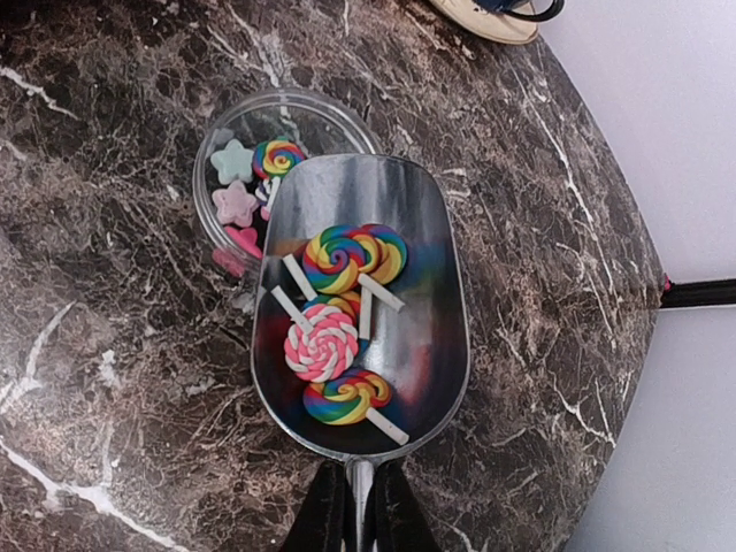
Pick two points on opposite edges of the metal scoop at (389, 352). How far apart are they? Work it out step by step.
True size ≈ 5.7 cm
Opposite edges: (252, 352), (468, 352)
Size in pixels = 468 - 252 = 216 px
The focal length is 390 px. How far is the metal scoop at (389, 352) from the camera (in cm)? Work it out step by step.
Distance = focal length × true size / size in pixels = 390 × 5.7 / 216 = 10.3 cm
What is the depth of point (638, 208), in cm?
47.1
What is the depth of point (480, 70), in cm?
31.1
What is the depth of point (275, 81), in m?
0.217
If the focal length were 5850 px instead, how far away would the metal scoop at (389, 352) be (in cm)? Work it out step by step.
Distance = focal length × true size / size in pixels = 5850 × 5.7 / 216 = 154.4 cm
